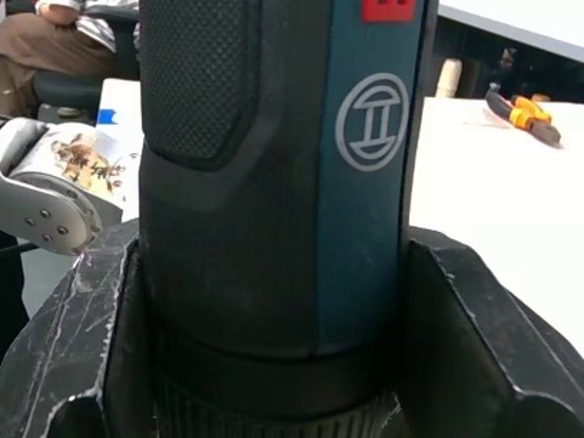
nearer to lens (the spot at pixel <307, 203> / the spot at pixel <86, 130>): spot at pixel <307, 203>
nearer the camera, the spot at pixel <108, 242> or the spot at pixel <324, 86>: spot at pixel <324, 86>
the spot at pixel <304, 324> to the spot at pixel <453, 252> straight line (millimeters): 22
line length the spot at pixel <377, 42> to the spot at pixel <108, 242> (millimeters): 47
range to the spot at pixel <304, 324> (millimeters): 72
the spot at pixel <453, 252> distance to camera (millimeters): 78
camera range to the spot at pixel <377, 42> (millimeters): 61
